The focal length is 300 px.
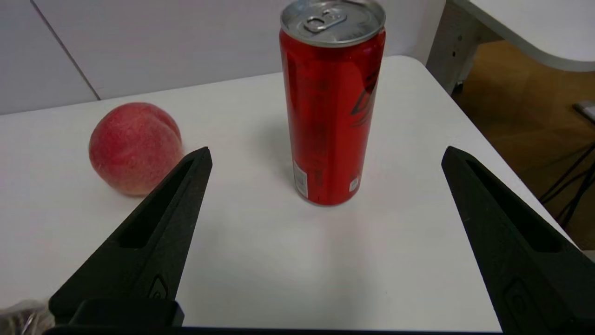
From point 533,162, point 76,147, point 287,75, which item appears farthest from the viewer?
point 533,162

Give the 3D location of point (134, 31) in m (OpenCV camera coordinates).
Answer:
(-0.179, -0.149, 0.323)

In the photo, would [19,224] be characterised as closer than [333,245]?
No

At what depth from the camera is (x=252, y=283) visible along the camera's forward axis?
8.83 inches

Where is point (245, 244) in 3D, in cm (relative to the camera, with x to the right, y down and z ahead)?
(-4.4, 6.1, 24.5)

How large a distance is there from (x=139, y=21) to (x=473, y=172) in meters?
0.350

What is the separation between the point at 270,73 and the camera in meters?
0.404

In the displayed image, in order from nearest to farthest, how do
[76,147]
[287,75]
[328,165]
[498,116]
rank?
[287,75] < [328,165] < [76,147] < [498,116]

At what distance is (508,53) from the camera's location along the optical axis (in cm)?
190.6

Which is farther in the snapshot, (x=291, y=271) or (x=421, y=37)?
(x=421, y=37)

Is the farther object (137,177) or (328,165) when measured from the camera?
(137,177)

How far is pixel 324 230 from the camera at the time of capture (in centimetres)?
25.1

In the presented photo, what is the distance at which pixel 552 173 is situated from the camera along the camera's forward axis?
128.7cm

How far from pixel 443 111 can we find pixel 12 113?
0.516 m

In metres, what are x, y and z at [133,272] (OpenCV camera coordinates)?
(-0.037, 0.023, 0.066)

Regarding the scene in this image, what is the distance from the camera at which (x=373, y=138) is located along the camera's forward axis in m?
0.319

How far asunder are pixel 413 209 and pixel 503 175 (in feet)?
0.330

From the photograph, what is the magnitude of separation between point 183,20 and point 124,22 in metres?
0.060

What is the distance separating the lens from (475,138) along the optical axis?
0.314 metres

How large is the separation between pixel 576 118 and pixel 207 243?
6.407 feet

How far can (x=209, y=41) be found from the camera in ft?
1.153

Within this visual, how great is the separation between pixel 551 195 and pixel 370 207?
1.357 meters

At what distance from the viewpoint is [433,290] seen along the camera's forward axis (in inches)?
8.53
